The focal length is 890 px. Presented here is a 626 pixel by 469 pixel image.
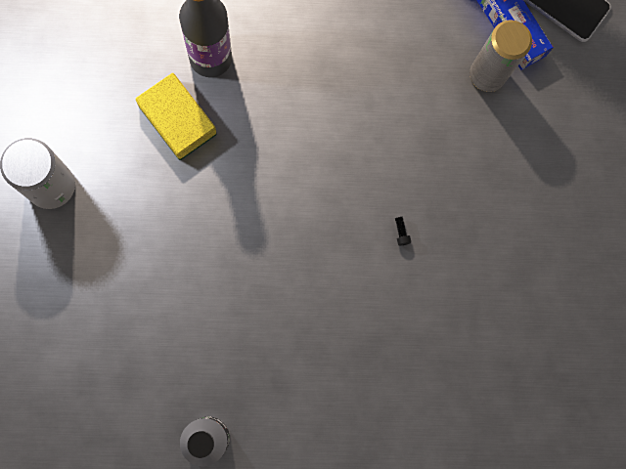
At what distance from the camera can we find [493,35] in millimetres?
1130

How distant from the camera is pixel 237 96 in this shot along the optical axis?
123.7cm

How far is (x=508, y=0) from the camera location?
124.3 centimetres

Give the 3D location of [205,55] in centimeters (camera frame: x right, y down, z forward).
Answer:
(-13.9, -23.3, 115.7)

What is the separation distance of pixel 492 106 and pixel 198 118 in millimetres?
413

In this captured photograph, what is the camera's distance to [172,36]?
1.247 metres

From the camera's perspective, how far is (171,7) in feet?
4.117

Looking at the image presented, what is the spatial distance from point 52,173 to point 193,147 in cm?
19.8

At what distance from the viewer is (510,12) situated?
1.240 meters

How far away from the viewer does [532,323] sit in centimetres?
120.1

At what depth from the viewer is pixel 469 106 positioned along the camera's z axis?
4.104 feet

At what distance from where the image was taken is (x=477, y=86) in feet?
4.091

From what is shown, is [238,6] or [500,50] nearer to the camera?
[500,50]

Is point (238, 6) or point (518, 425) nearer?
point (518, 425)

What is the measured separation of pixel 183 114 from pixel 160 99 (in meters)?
0.037

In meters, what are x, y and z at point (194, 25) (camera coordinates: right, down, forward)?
(-0.145, -0.255, 1.086)

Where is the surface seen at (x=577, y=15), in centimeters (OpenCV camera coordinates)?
(38.2, -31.7, 127.4)

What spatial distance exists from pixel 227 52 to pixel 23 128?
0.297m

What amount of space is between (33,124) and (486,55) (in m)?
0.617

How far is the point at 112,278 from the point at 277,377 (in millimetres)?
255
